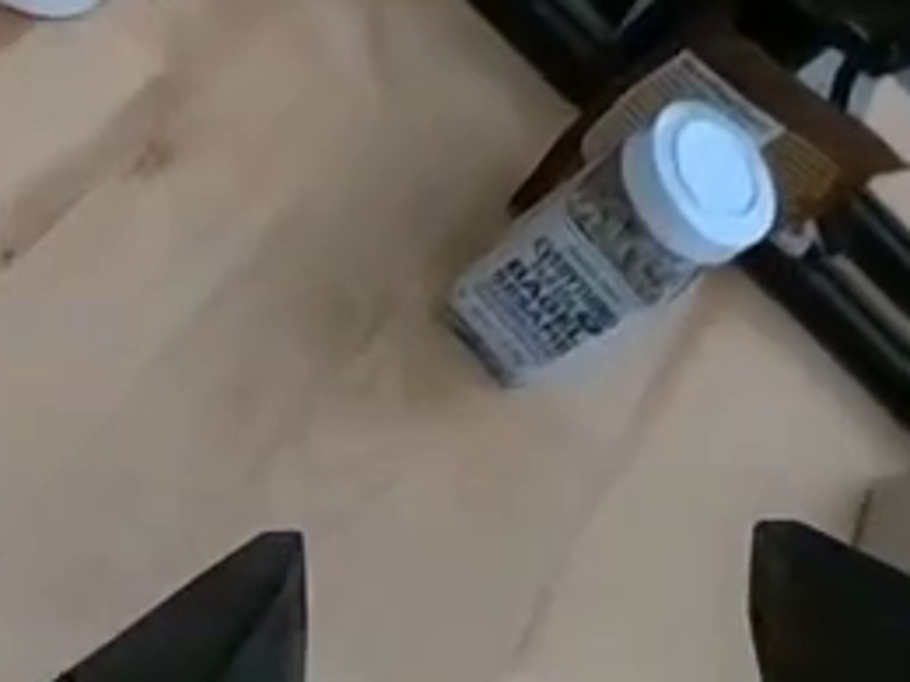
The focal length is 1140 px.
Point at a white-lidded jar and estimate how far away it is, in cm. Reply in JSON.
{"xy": [666, 208], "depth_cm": 29.8}
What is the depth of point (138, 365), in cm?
32.1
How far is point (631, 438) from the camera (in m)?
0.405
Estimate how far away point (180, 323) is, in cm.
33.2
